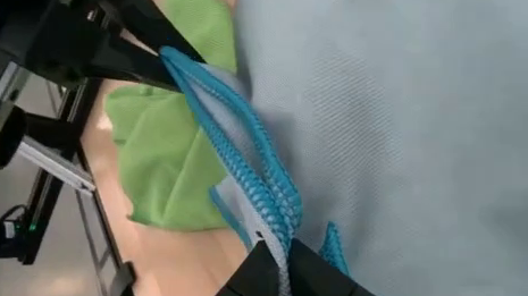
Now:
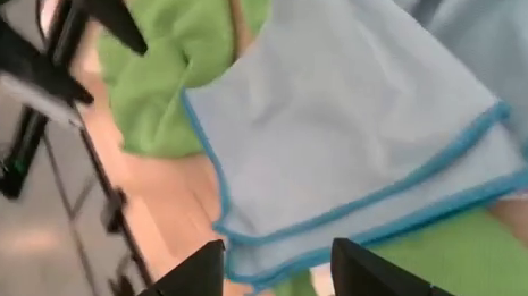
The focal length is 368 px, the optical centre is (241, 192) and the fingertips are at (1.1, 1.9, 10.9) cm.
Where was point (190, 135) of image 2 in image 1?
[203, 207]
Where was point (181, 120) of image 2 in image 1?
[191, 195]
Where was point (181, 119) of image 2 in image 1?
[191, 194]
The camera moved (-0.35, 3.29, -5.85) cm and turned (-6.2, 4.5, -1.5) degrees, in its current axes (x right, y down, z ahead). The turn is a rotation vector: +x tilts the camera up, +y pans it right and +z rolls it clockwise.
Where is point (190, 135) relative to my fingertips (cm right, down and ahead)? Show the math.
Match in image 1: (203, 207)
Lens distortion: small
Corrected for the turn = (203, 207) rotated by (6.2, -4.5, 1.5) degrees = (174, 166)
Parallax in y = 166 - 135 = 31 px
Pixels from centre = 166 - 192 = -26 px
Depth = (focal length × move down - pixels from centre × move ahead) / parallax = (368 × 3.29 - (-26) × (-5.85)) / 31 = (1210.72 - 152.1) / 31 = 1058.62 / 31 = 34.1 cm
Right of the camera = (x - centre x) × depth / focal length = (190 - 241) × 34.1 / 368 = -4.7 cm
Down from the camera = (y - centre y) × depth / focal length = (135 - 192) × 34.1 / 368 = -5.3 cm
From the fingertips = (right, down, depth) - fingertips = (-4.7, -5.3, 34.1) - (1.1, 1.9, 10.9) = (-5.8, -7.2, 23.2) cm
Between the fingers? no
